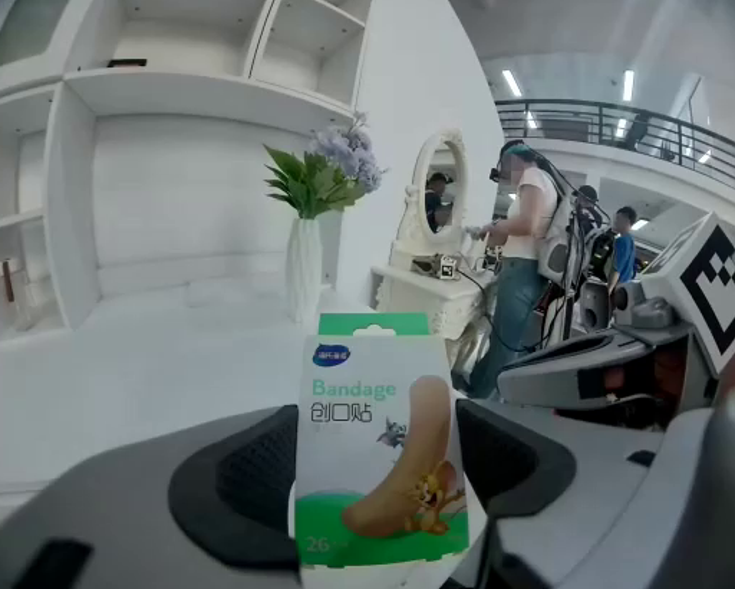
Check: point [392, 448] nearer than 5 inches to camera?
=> yes
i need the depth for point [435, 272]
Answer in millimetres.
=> 972 millimetres
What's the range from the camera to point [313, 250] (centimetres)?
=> 40.9 centimetres
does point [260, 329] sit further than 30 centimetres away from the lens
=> yes
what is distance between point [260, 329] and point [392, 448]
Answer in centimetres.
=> 39.5 centimetres
